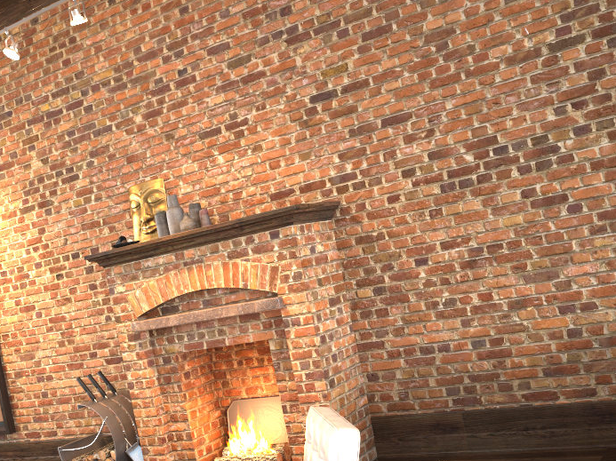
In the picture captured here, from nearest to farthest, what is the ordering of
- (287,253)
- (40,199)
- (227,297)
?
(287,253) < (227,297) < (40,199)

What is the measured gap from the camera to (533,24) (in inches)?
197

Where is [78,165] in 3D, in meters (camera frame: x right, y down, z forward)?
(-2.05, -0.58, 7.04)

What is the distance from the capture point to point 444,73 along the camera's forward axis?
5309mm

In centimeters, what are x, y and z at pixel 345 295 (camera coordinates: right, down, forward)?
(27, 48, 577)

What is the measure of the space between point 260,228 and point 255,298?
55cm

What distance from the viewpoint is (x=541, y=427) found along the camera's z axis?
5.13 meters

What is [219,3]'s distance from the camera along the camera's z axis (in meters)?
6.16

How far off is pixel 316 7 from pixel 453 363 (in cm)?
271

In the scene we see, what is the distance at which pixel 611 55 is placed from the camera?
189 inches

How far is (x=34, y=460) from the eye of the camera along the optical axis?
7.62 meters

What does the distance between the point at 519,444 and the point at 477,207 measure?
160 cm

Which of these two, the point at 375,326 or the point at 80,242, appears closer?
the point at 375,326

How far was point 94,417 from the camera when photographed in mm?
7179

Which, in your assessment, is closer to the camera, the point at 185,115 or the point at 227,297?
the point at 227,297

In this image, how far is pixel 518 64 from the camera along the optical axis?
5067 mm

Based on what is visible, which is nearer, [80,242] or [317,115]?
[317,115]

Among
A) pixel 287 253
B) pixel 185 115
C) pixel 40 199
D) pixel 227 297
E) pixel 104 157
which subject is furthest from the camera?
pixel 40 199

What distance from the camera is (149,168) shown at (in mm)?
6625

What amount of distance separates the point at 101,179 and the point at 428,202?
9.94ft

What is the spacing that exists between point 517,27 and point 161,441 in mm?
3954

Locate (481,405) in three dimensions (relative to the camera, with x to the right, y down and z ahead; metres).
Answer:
(1.18, 1.19, 5.33)

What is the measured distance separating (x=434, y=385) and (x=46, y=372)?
3.94 metres
